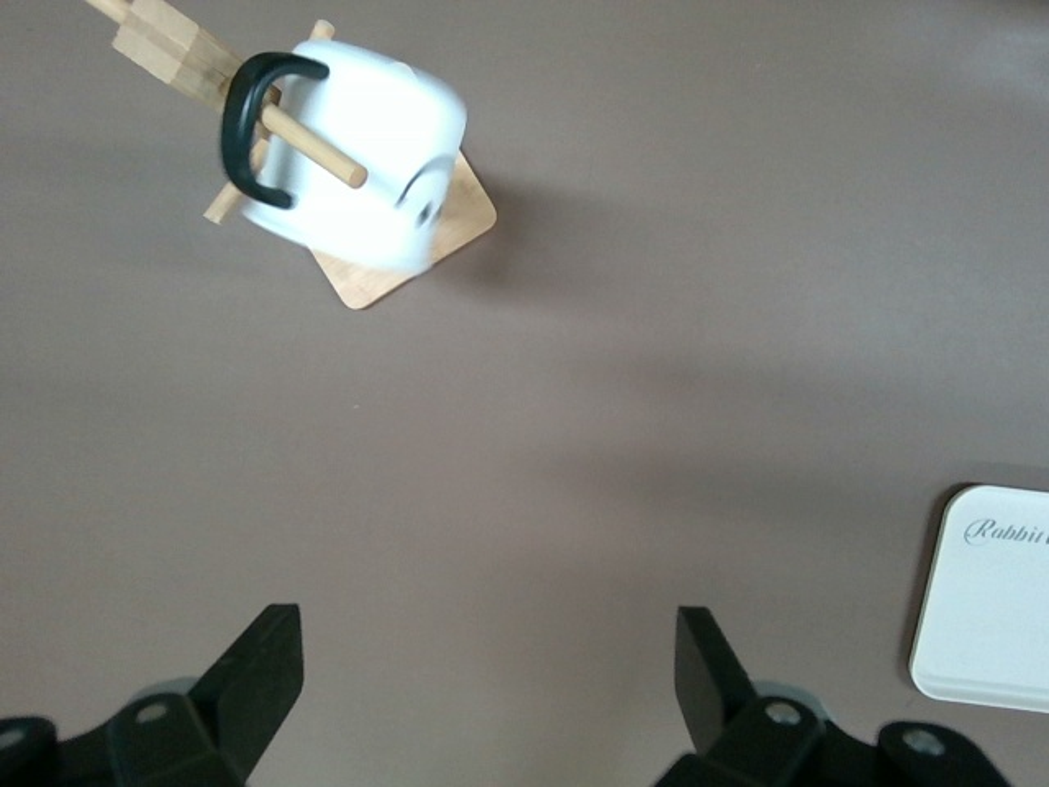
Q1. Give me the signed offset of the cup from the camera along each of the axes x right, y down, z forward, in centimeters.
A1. [-5.9, -12.5, 28.1]

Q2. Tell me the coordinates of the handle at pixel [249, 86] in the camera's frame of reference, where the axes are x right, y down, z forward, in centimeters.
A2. [-11.4, -12.8, 25.6]

